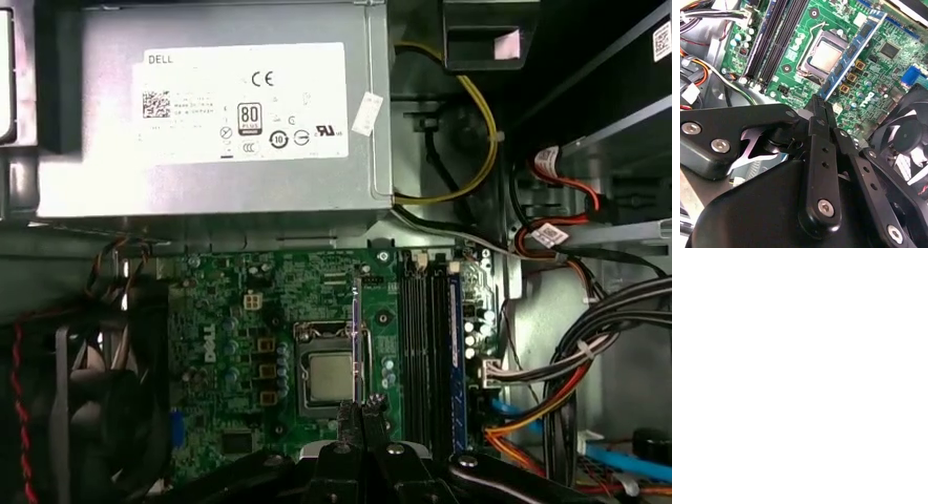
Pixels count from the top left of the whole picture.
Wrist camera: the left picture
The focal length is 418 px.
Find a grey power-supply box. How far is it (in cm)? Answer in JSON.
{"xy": [211, 117], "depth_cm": 15.1}
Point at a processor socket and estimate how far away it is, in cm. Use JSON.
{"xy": [327, 381], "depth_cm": 28.5}
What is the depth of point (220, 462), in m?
0.289
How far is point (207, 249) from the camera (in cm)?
29.8
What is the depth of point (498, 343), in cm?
29.9
